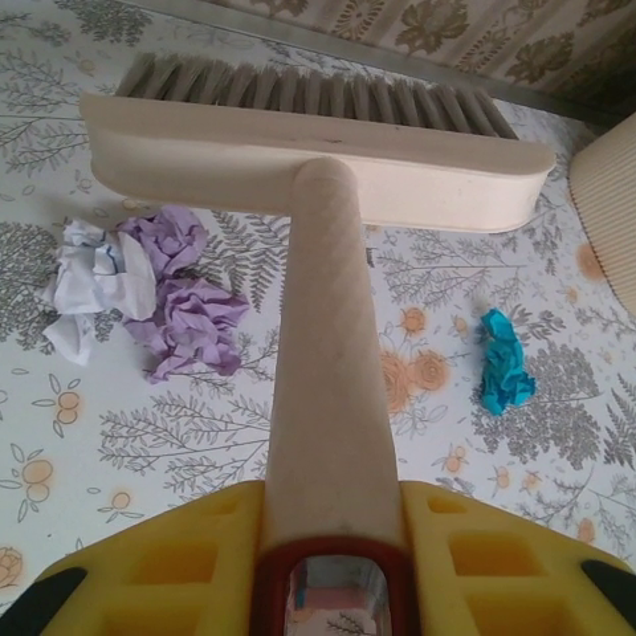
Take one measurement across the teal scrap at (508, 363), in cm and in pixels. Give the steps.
Actual size ≈ 6.7 cm
Endpoints: (508, 318), (508, 407)
Apparent size = 407 - 318 = 89 px
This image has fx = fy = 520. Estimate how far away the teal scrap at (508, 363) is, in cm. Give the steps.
Distance from the camera = focal length * actual size / apparent size = 520 * 6.7 / 89 = 39.1 cm
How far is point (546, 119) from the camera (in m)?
0.538
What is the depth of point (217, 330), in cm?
29.9
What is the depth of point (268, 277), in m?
0.340
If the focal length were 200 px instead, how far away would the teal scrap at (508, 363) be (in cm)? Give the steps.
Distance from the camera = focal length * actual size / apparent size = 200 * 6.7 / 89 = 15.1 cm
